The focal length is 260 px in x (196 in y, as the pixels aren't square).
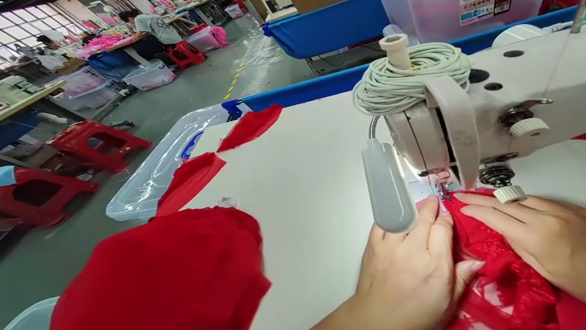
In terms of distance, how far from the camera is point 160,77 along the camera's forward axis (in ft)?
16.040

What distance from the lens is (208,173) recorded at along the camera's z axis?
54.4 cm

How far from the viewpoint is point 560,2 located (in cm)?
96.9

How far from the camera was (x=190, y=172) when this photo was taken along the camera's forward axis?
0.564 metres

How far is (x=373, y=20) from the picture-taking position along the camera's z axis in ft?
4.568

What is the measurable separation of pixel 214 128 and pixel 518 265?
62.1 cm

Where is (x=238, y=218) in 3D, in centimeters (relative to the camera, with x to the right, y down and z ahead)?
(-7.0, 8.9, 40.1)

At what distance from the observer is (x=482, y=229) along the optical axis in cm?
25.9

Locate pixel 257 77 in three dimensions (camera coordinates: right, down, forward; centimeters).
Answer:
(-48.3, -150.8, 321.0)

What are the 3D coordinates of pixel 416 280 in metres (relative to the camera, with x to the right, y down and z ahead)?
(0.105, 0.125, 0.235)

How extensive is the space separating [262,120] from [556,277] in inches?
21.59

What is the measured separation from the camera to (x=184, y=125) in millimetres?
1075

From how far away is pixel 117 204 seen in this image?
878 millimetres

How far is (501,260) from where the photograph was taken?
0.722 ft

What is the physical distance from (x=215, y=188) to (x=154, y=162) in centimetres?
52.9

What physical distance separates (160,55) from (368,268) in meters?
6.232
